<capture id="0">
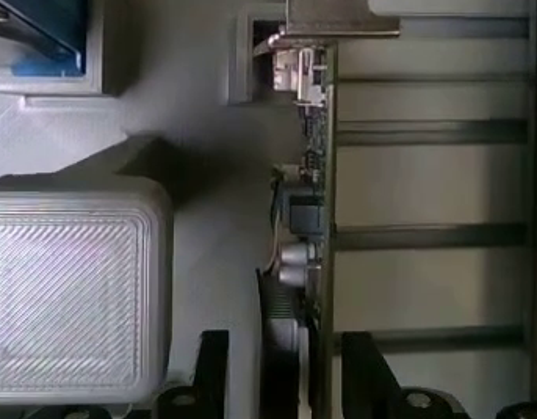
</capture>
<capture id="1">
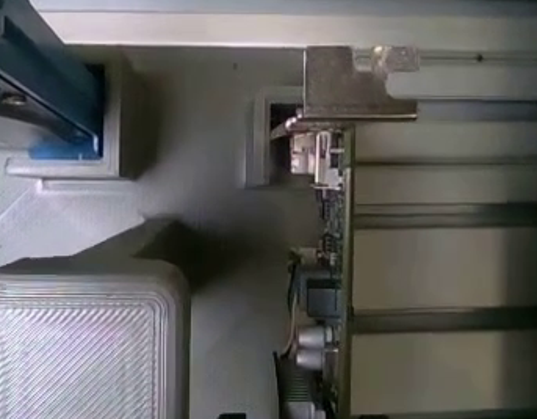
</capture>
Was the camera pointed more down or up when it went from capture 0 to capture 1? up
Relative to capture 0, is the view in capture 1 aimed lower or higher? higher
